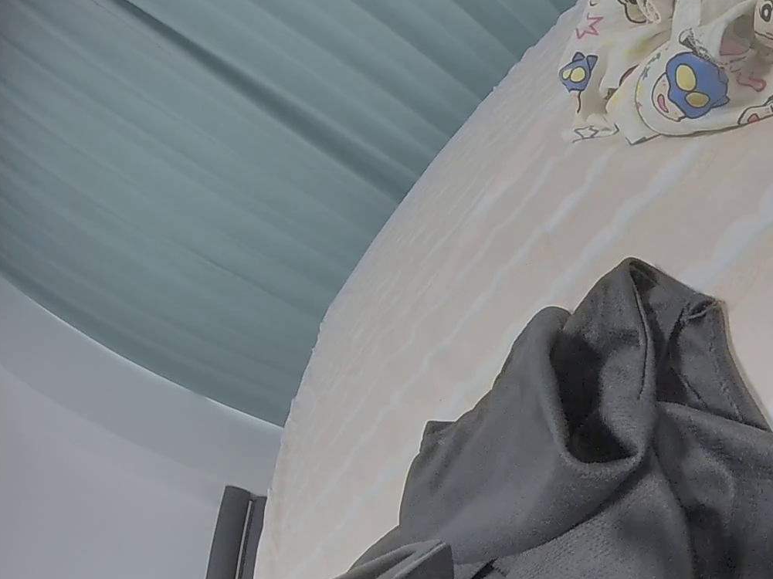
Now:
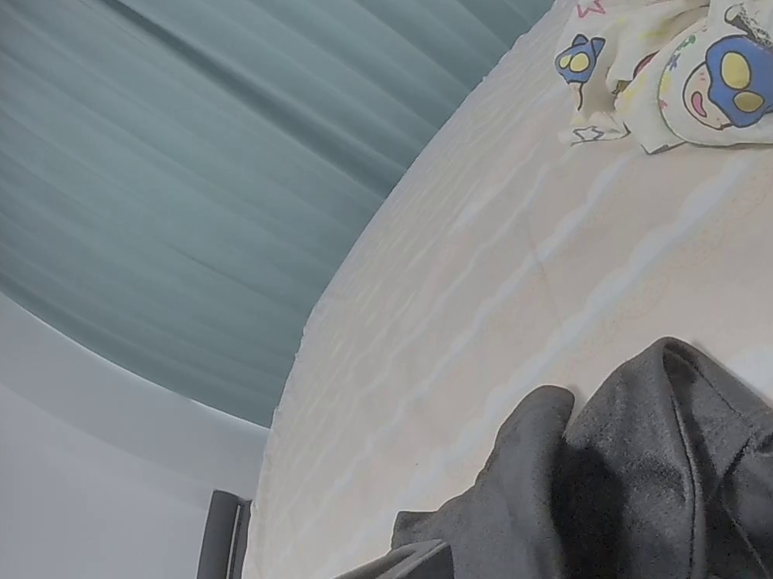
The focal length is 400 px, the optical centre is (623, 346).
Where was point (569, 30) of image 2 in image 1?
[570, 48]
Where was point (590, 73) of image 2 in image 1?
[586, 83]
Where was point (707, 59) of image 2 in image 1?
[666, 70]
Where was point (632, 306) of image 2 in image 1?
[614, 251]
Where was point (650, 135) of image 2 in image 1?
[632, 130]
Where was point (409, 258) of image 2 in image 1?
[430, 246]
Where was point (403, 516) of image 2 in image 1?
[431, 424]
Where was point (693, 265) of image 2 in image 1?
[657, 218]
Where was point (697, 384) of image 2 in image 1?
[654, 288]
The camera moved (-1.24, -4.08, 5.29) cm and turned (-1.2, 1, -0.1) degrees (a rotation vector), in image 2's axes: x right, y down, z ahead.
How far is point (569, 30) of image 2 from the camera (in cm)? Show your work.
In image 1: (570, 48)
Lens distortion: too large to triangulate
Estimated depth ~ 20.6 cm
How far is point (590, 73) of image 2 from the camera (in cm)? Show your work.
In image 1: (586, 83)
Lens distortion: too large to triangulate
Estimated depth ~ 20.6 cm
